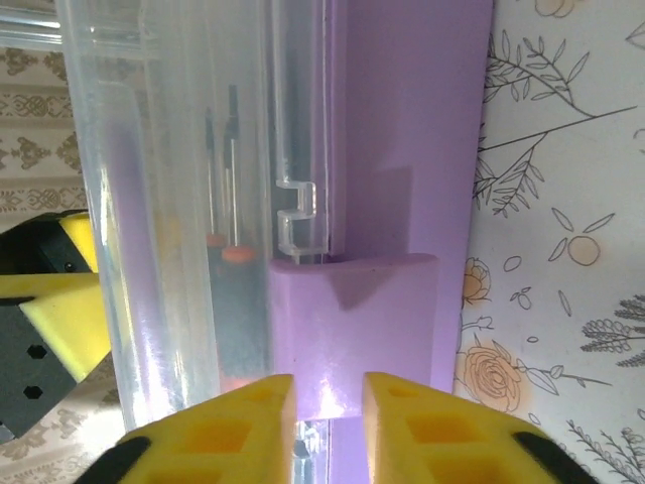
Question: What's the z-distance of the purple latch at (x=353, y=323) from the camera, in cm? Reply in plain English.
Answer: The z-distance from the camera to the purple latch at (x=353, y=323) is 10.4 centimetres.

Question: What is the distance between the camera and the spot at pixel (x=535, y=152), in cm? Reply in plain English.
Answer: Measured from the camera, the spot at pixel (x=535, y=152) is 12.9 centimetres away.

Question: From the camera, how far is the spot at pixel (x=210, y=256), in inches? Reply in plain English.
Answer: Relative to the camera, the spot at pixel (x=210, y=256) sits at a depth of 4.4 inches.

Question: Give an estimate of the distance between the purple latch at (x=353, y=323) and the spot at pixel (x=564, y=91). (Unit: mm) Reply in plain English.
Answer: Taking depth into account, the purple latch at (x=353, y=323) and the spot at pixel (x=564, y=91) are 95 millimetres apart.

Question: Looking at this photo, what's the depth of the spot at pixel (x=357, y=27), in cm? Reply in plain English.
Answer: From the viewpoint of this photo, the spot at pixel (x=357, y=27) is 11.2 centimetres away.

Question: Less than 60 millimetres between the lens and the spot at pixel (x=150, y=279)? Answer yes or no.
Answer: no

